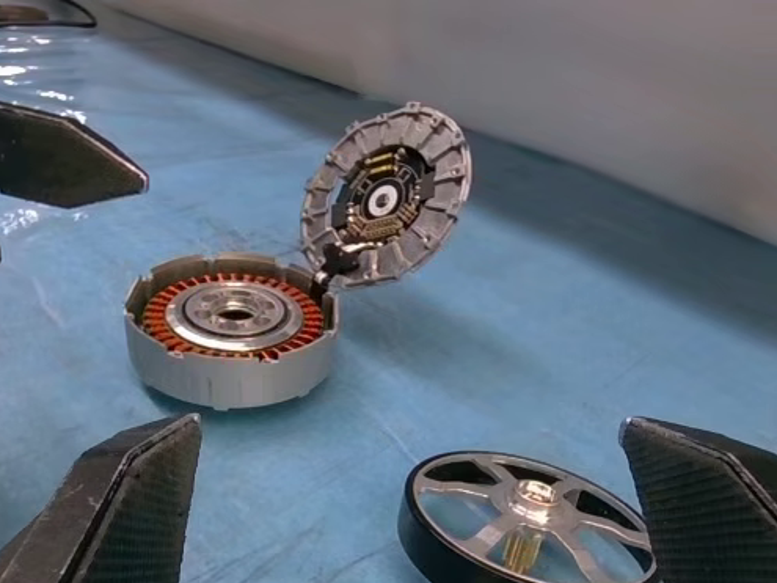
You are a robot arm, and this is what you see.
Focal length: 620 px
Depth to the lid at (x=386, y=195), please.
I'd say 29.6 centimeters.
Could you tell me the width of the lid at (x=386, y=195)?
Approximately 9.1 centimeters.
